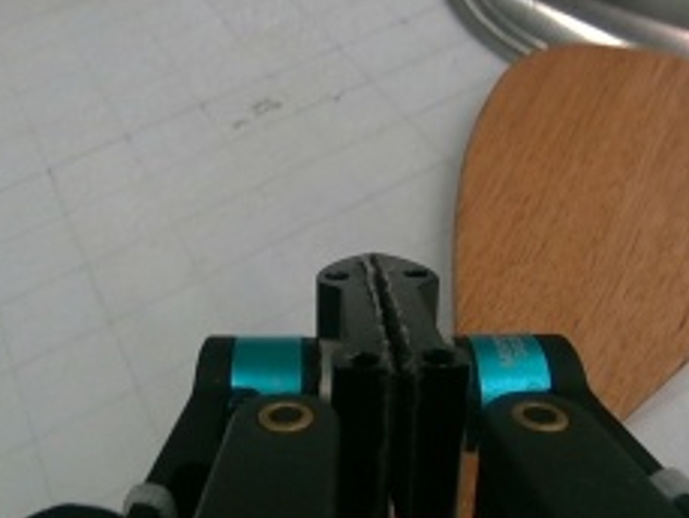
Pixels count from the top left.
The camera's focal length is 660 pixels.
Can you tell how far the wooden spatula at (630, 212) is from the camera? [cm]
~15.1 centimetres

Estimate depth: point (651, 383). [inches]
~4.9 inches

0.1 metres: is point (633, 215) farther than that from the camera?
yes

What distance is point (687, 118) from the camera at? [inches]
~6.6 inches

